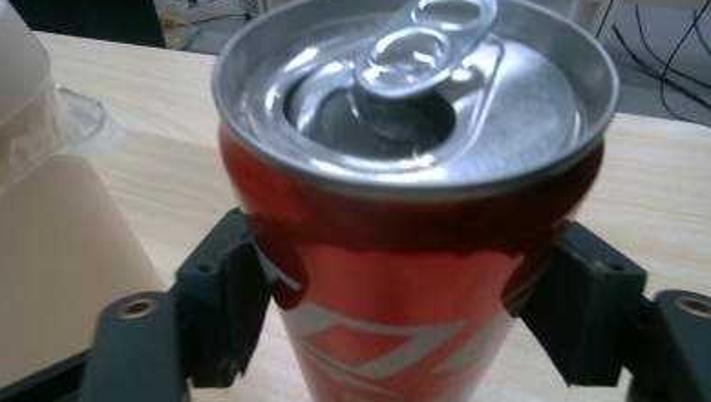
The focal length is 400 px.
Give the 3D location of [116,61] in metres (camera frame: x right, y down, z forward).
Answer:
(-0.227, -0.132, 0.370)

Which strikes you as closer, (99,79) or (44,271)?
(44,271)

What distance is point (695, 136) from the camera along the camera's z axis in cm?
26.8

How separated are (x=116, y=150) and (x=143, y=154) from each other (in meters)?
0.02

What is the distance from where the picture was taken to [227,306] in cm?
7.0

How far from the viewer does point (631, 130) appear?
274 millimetres

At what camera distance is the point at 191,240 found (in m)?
0.22

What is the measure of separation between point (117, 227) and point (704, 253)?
26.6 centimetres

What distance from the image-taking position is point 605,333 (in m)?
0.07

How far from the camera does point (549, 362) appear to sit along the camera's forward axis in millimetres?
170

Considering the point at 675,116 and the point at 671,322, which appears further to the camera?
the point at 675,116

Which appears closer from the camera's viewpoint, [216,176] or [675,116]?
[216,176]

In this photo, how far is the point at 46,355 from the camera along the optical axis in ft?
0.33

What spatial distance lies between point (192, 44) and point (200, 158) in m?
1.71

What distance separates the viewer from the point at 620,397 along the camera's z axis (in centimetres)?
15.9

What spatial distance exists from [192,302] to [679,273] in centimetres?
22.9

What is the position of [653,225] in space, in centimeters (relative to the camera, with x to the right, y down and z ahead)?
(16.3, 1.4, 21.8)
